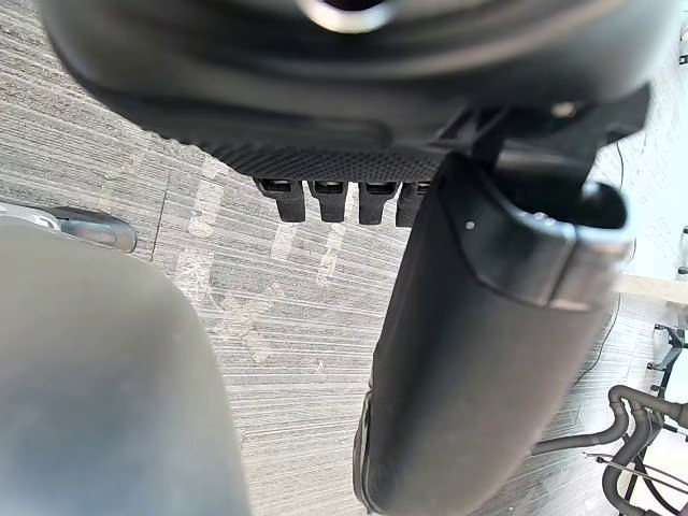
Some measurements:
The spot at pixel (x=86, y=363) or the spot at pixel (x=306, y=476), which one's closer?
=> spot at pixel (x=86, y=363)
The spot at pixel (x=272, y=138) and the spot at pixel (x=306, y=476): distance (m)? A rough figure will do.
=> 0.94
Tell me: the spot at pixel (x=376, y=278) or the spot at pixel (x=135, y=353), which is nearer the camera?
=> spot at pixel (x=135, y=353)
